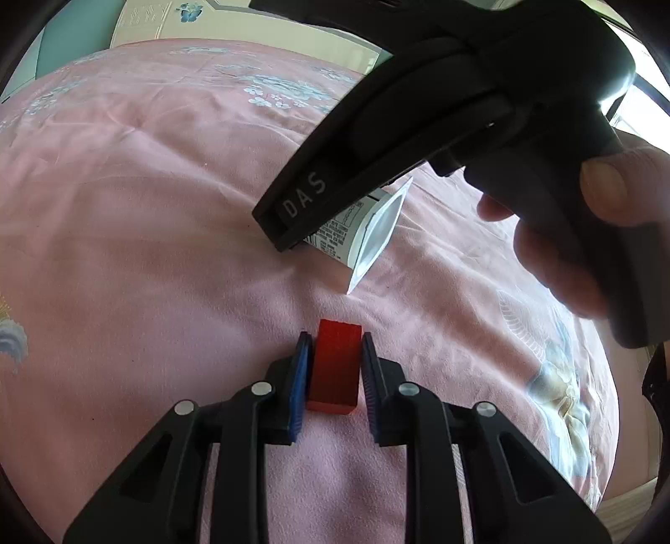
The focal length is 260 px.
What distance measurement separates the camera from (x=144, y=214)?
0.385 ft

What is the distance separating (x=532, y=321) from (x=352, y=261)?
8.79 inches

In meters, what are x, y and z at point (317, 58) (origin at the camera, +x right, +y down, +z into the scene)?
(-0.127, -1.354, 1.145)

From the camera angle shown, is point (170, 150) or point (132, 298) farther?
point (170, 150)

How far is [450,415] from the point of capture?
69mm

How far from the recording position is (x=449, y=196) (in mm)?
328

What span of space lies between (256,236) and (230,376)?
0.271ft

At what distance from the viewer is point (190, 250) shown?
0.120 m

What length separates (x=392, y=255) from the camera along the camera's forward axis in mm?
183

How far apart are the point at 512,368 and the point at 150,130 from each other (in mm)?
387

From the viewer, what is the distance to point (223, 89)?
0.291 meters

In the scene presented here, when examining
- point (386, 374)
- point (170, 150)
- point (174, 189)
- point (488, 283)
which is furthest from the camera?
point (488, 283)

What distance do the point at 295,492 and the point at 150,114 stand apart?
0.353 meters

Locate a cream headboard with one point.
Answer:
(146, 21)

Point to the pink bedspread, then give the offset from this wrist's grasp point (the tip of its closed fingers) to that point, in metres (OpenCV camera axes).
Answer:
(146,209), offset (-0.116, -0.077, -0.010)

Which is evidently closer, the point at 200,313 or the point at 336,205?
the point at 336,205

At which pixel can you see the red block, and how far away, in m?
(335,364), 0.103 m

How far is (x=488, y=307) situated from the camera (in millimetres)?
189

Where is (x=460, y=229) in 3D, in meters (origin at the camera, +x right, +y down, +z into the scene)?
(0.142, -0.056, 0.270)

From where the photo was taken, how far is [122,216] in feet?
0.357
